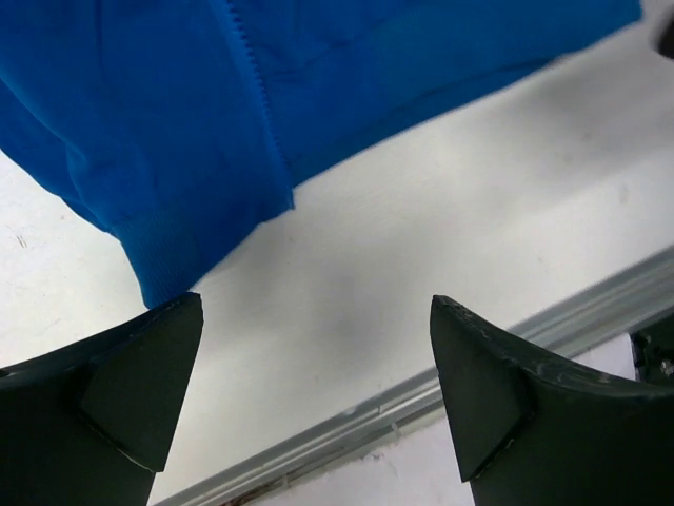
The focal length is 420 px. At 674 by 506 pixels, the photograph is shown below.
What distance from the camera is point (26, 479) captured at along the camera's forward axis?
0.068 metres

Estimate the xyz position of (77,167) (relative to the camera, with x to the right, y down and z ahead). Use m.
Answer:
(-0.105, -0.037, 0.170)

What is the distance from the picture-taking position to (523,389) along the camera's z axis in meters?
0.076

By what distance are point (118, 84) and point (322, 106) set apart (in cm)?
9.0

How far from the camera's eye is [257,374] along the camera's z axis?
27.4 centimetres

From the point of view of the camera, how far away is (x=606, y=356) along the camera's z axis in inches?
12.50

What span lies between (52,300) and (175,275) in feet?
0.332

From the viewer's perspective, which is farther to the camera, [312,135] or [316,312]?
[316,312]

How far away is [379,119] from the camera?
0.695ft

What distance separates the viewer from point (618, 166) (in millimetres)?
261

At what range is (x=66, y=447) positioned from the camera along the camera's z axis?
74mm

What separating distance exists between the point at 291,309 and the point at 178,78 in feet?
0.475

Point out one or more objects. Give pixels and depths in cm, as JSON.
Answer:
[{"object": "zipper", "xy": [258, 99], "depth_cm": 19.1}, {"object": "aluminium rail", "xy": [421, 393], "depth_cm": 30.4}, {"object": "hem", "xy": [180, 254], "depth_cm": 18.6}]

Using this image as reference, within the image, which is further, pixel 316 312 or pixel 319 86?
pixel 316 312

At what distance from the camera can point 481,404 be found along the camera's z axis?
0.097 meters

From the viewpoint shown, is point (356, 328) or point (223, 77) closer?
point (223, 77)

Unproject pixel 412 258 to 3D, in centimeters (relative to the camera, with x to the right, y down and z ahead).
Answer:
(5.3, 0.1, 26.2)
